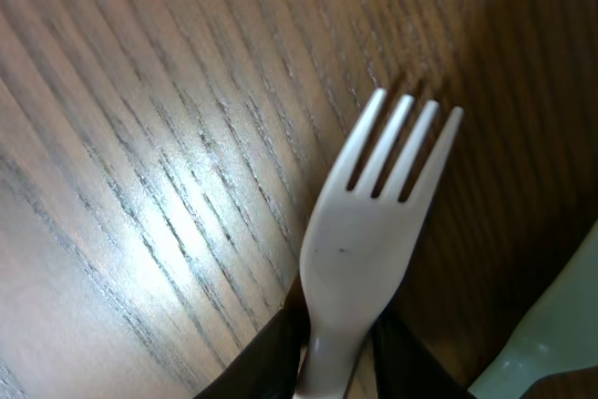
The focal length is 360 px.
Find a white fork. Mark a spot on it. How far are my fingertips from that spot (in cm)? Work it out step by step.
Where the fingertips would meet: pixel (329, 327), depth: about 9.5 cm
White fork: pixel (363, 227), depth: about 8.1 cm
Forward = object depth - fingertip depth = 8.1 - 9.5 = -1.4 cm
Right of the fingertips: about 0.8 cm
Down from the fingertips: about -2.8 cm
Total distance = sqrt(forward^2 + right^2 + down^2) = sqrt((-1.4)^2 + 0.8^2 + (-2.8)^2) = 3.2 cm
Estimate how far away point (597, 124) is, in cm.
7.7
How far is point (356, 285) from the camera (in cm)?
8.4
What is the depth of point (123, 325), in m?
0.094
